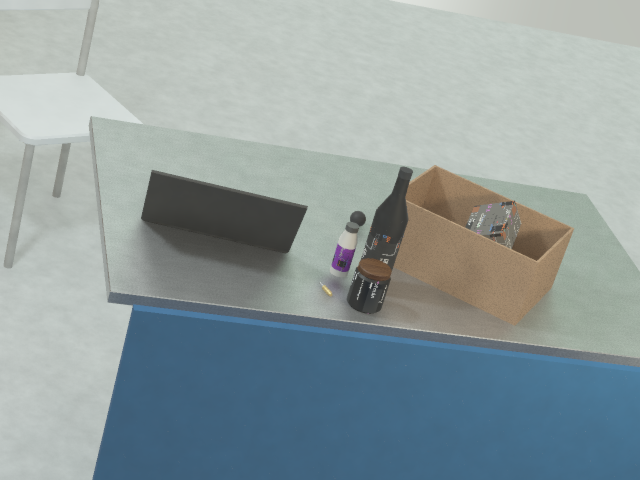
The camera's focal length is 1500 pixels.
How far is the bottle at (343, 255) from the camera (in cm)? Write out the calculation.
Physical size ≈ 13.3 cm
Edge pixels: (337, 276), (353, 222)
Size in the image = sqrt((353 - 337)^2 + (276 - 222)^2) = 56 px
Distance = focal length * physical size / size in the image = 1500 * 13.3 / 56 = 356.2 cm
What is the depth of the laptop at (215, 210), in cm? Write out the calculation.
Physical size ≈ 34.8 cm
Edge pixels: (146, 194), (298, 229)
Size in the image = sqrt((298 - 146)^2 + (229 - 194)^2) = 156 px
Distance = focal length * physical size / size in the image = 1500 * 34.8 / 156 = 334.6 cm
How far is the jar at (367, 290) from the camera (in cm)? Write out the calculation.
Physical size ≈ 11.7 cm
Edge pixels: (361, 311), (377, 260)
Size in the image = sqrt((377 - 361)^2 + (311 - 260)^2) = 53 px
Distance = focal length * physical size / size in the image = 1500 * 11.7 / 53 = 331.1 cm
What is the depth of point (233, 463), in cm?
297.5
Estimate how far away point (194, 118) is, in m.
6.019
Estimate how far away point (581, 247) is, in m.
3.927
